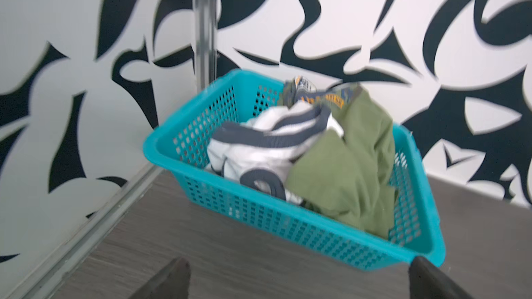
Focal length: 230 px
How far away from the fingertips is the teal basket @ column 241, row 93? 40.0 cm
